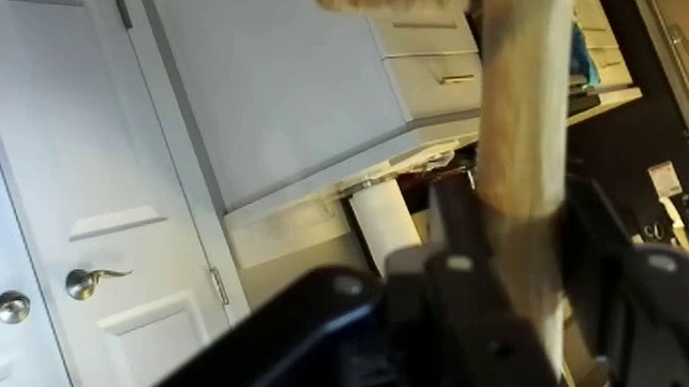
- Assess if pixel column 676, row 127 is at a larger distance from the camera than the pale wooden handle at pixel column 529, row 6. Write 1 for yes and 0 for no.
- 1
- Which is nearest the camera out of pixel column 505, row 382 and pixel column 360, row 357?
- Pixel column 505, row 382.
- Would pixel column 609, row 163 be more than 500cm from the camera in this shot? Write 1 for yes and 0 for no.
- 0
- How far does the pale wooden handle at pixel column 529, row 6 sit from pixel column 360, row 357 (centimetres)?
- 7.1cm.
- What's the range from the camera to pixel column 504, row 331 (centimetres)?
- 10.1cm.
